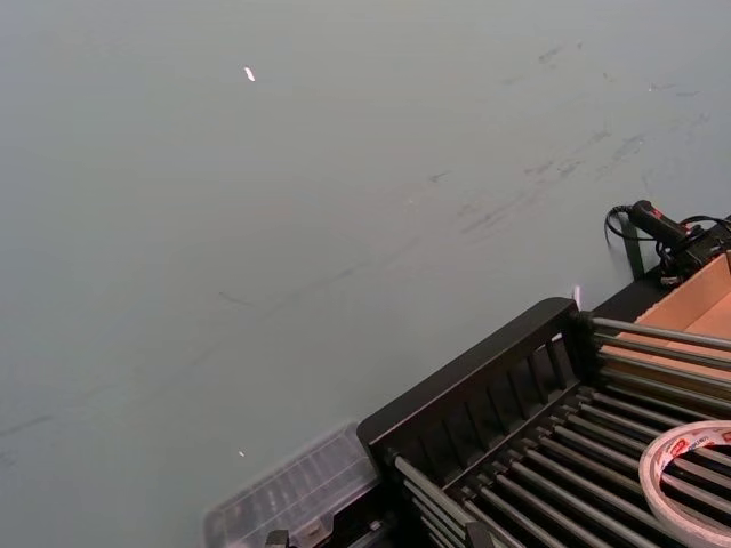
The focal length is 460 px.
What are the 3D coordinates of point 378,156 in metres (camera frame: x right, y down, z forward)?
(0.008, -0.109, 0.420)

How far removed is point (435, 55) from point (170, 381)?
1.240ft

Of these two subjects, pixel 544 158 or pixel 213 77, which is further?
pixel 544 158

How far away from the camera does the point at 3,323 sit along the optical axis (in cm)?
32.0

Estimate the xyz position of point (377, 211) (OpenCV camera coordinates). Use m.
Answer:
(0.008, -0.058, 0.425)

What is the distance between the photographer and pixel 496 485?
34.4 centimetres

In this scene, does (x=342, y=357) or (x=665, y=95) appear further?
(x=665, y=95)

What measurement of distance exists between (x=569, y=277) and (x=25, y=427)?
54.0 cm

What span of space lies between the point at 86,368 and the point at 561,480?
0.362 meters

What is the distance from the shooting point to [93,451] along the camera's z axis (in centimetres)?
34.6

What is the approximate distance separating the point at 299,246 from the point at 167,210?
11.0 cm

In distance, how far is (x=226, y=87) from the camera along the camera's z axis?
361 mm

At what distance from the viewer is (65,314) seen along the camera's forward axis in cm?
33.2

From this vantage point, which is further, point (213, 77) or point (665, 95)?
point (665, 95)

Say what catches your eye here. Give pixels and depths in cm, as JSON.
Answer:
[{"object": "white tape", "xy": [699, 472], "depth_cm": 26.0}, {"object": "black box", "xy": [480, 377], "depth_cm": 37.1}]

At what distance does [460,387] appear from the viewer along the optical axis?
1.188ft

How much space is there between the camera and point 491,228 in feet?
1.571

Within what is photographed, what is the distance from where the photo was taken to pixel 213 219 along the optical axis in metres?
0.367
